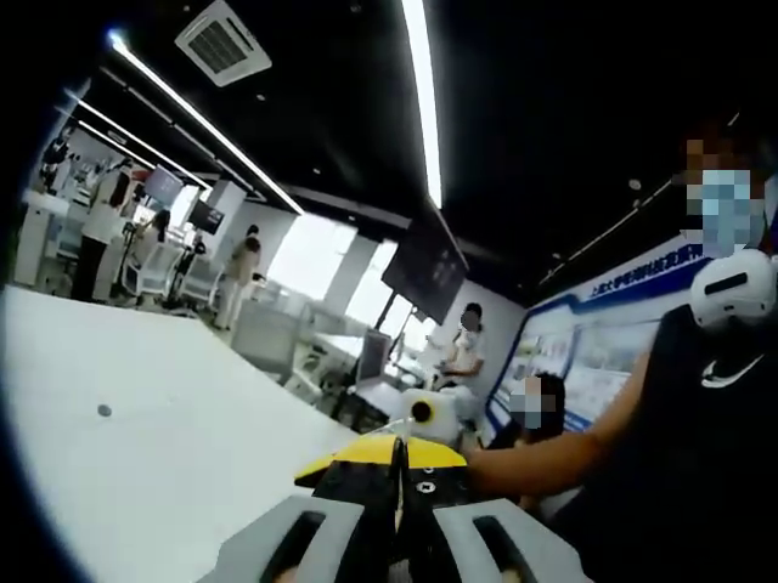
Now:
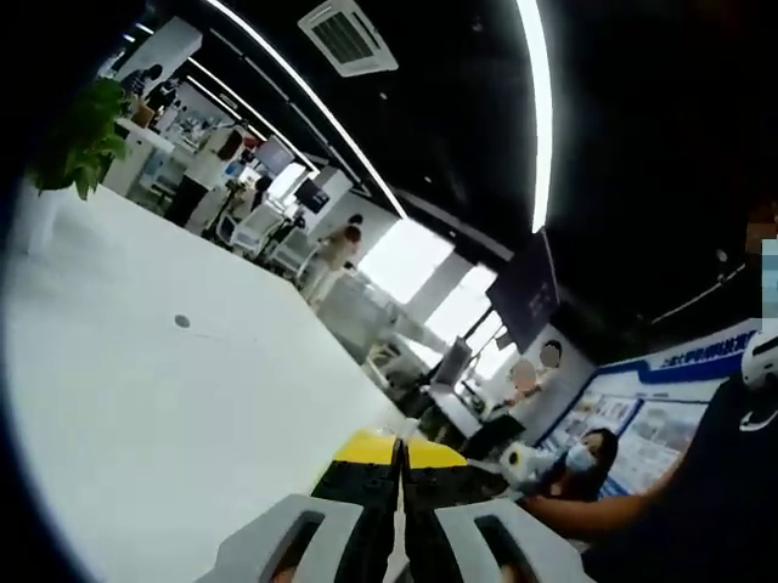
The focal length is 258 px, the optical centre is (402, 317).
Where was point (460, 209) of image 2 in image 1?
[355, 192]
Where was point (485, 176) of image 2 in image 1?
[374, 155]
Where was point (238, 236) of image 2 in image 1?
[144, 282]
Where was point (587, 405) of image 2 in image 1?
[527, 348]
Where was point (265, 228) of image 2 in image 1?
[168, 265]
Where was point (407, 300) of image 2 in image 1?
[323, 295]
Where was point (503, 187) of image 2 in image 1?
[394, 161]
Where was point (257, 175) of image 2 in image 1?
[150, 212]
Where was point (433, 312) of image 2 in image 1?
[351, 299]
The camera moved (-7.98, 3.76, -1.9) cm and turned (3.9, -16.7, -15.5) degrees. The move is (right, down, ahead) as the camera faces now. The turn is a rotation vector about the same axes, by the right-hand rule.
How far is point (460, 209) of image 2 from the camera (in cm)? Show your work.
Same point in image 1: (355, 192)
Lens distortion: too large to triangulate
Depth ≈ 408.8 cm
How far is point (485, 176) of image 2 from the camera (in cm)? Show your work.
Same point in image 1: (374, 155)
Lens distortion: too large to triangulate
Depth ≈ 287.5 cm
